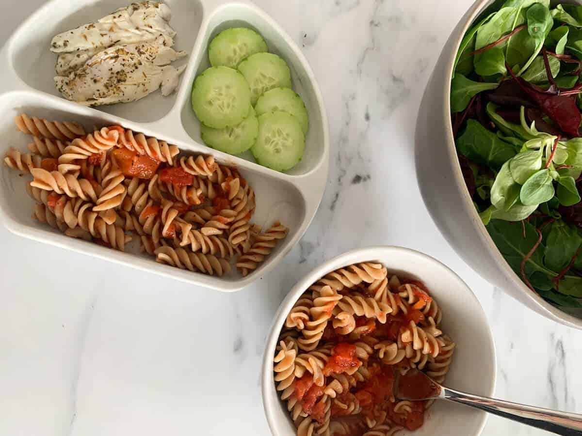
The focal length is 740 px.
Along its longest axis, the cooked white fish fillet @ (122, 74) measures 9 cm.
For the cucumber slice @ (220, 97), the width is 4 cm.
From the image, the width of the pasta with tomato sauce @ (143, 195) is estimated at 7 cm.
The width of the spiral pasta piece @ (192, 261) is 1 cm.
